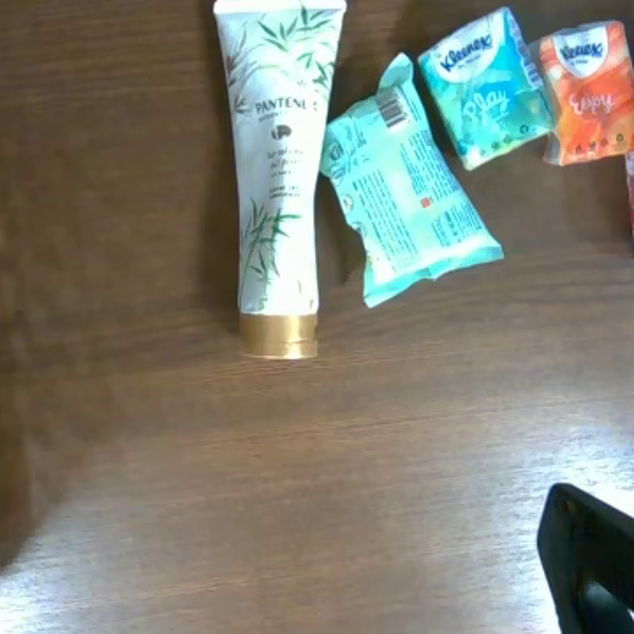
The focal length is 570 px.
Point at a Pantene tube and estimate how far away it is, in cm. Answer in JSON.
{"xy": [279, 34], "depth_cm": 32.8}
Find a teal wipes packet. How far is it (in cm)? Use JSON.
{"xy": [411, 213], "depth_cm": 32.8}
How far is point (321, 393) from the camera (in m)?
0.385
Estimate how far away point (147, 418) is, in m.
0.387
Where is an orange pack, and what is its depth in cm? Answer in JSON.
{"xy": [583, 53], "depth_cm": 32.7}
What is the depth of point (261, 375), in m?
0.383
